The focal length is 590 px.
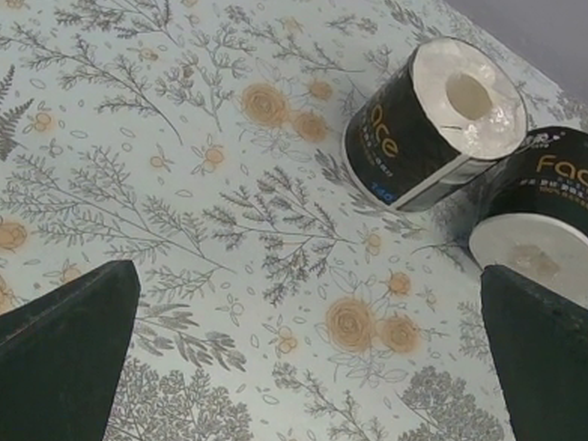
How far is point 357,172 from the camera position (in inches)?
18.17

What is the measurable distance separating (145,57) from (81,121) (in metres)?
0.07

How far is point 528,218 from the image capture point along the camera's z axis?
0.42 m

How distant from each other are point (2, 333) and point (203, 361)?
0.29 m

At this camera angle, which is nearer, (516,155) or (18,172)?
(18,172)

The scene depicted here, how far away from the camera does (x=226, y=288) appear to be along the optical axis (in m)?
0.40

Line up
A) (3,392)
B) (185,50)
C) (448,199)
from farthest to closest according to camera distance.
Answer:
(448,199), (185,50), (3,392)

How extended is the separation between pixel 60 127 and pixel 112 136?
0.108ft

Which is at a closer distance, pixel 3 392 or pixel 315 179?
pixel 3 392

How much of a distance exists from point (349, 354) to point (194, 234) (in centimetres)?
13.7

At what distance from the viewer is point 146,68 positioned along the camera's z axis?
437mm

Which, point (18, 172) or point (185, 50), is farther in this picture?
point (185, 50)

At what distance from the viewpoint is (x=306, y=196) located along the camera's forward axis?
0.45 meters

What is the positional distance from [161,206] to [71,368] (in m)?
0.30

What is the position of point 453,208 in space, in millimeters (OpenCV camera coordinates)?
(137, -10, 503)

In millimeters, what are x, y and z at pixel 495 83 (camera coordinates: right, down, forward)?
(147, -100, 424)

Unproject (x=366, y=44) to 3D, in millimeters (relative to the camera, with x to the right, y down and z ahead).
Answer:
(66, -161, 534)

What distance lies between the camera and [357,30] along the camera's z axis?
535 millimetres

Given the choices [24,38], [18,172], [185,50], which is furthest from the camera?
[185,50]

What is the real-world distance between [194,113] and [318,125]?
3.99 inches

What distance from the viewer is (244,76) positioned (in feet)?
1.54

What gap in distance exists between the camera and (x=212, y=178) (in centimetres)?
42.6

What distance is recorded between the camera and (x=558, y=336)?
103 millimetres
